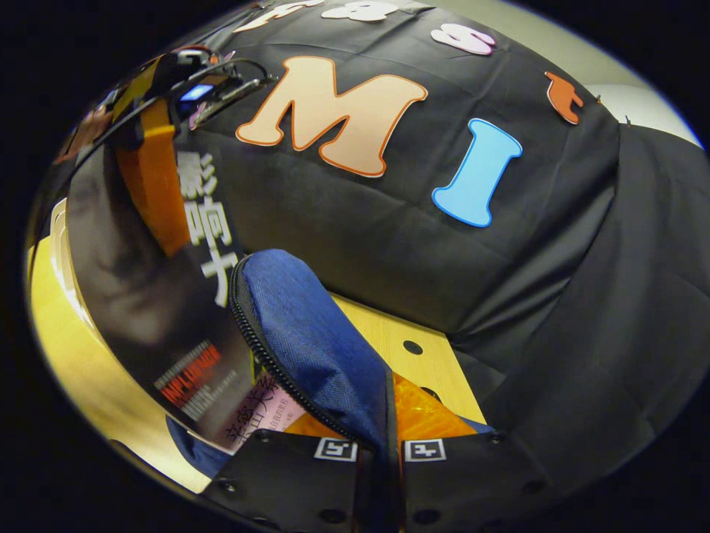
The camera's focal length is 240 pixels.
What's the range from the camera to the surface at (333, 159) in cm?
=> 45.0 centimeters
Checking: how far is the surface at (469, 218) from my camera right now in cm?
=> 47.6 centimeters
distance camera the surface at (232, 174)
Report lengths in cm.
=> 47.5 centimeters
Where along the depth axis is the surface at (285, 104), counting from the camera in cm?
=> 38.5 centimeters
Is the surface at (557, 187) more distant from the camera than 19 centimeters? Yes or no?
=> yes
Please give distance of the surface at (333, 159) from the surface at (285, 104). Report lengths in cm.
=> 19.9 centimeters
